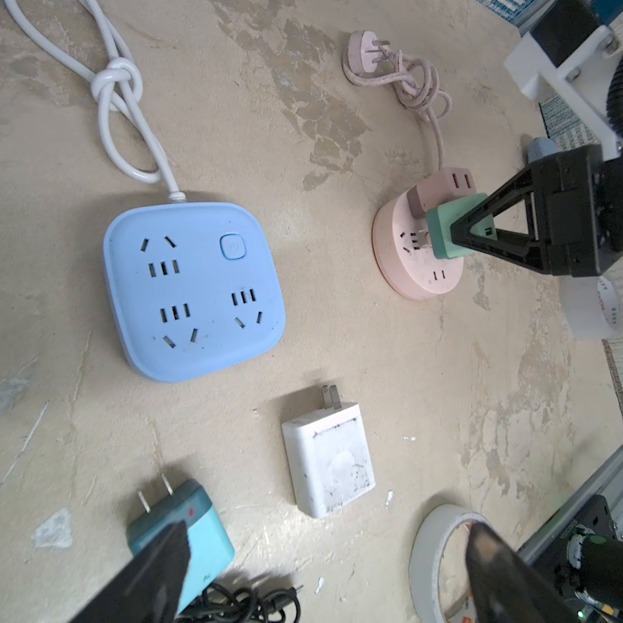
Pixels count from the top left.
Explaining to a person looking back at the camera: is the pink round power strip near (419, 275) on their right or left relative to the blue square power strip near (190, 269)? Left
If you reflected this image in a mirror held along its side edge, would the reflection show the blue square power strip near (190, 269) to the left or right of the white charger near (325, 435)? Right
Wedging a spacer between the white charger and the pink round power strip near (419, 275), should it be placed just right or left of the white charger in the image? Right
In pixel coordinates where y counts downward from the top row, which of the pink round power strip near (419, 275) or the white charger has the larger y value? The white charger
